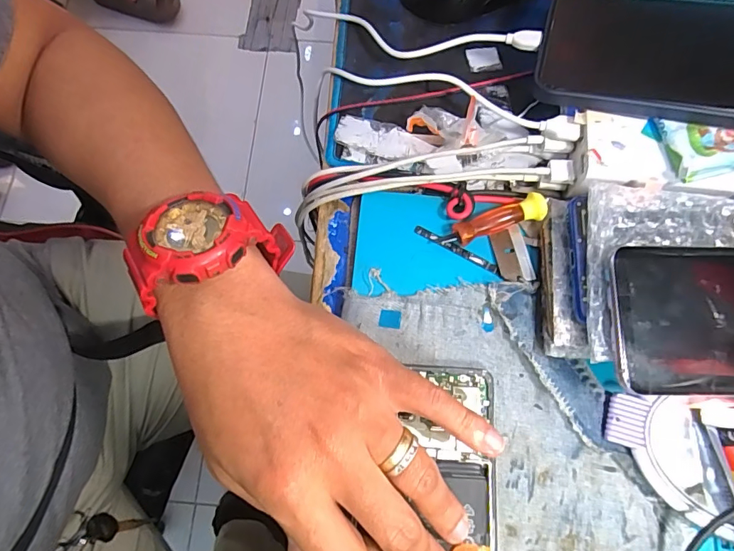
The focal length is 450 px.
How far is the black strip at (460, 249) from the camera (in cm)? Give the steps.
Edge pixels: (416, 226), (497, 269)
Physical size across the view ~ 5.5 cm
Size in pixels = sqrt((497 - 416)**2 + (269 - 226)**2) = 92 px
Depth = focal length * physical size / size in pixels = 450 * 5.5 / 92 = 26.9 cm
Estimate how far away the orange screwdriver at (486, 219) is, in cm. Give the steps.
Edge pixels: (439, 238), (547, 203)
Physical size across the view ~ 6.8 cm
Size in pixels = sqrt((547 - 439)**2 + (238 - 203)**2) = 114 px
Depth = focal length * physical size / size in pixels = 450 * 6.8 / 114 = 26.8 cm
